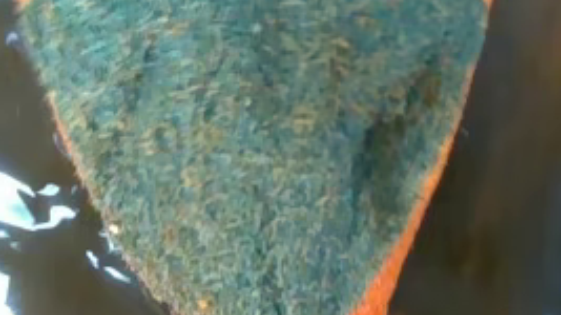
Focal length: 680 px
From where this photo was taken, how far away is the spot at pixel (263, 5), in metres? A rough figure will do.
0.09 metres
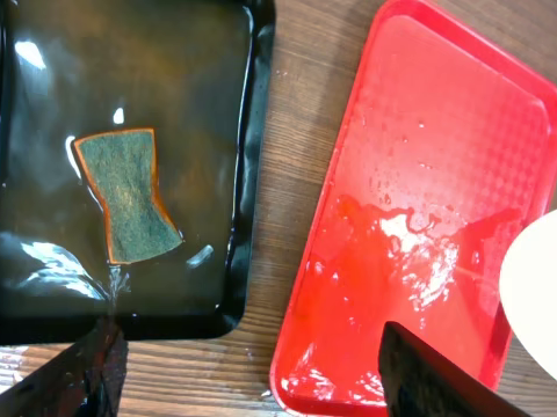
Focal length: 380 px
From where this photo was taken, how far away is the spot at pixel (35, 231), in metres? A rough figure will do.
0.25 metres
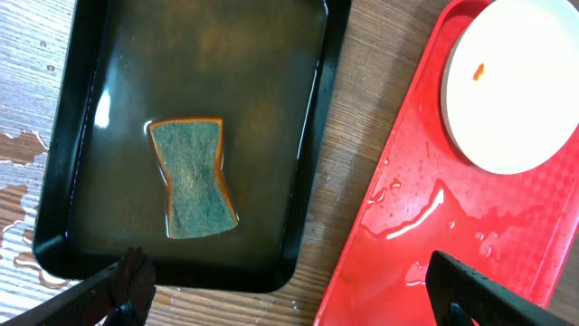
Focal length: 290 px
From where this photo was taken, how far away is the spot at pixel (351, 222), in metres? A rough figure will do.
0.30 metres
